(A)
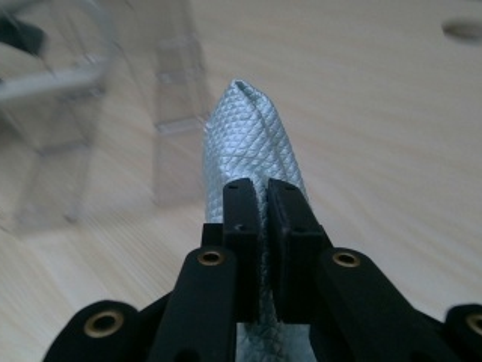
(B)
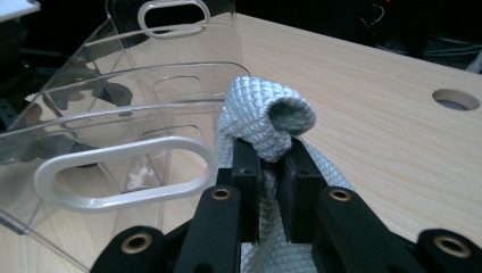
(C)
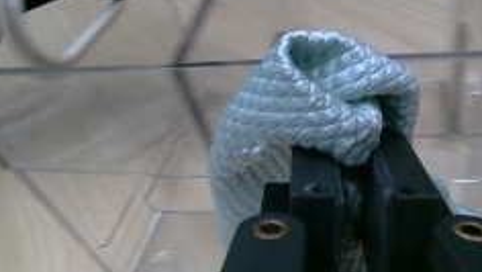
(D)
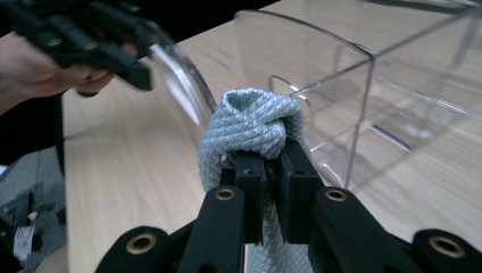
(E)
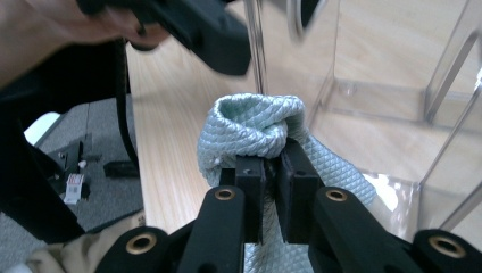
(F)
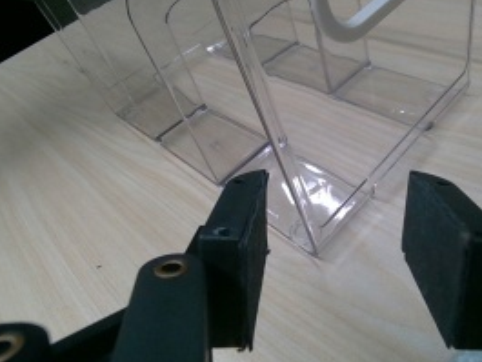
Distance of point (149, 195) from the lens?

0.268 meters

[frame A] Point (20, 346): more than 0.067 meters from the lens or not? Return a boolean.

True

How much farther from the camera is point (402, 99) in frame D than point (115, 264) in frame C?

0.044 meters

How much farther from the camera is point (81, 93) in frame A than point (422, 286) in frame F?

0.218 meters

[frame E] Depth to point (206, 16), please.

0.076 meters

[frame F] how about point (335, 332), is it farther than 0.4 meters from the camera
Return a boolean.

False

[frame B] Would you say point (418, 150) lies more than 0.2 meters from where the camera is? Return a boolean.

True

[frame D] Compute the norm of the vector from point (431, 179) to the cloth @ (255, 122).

0.193 meters

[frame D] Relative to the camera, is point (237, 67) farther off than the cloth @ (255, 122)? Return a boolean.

True

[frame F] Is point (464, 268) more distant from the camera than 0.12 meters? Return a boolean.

False

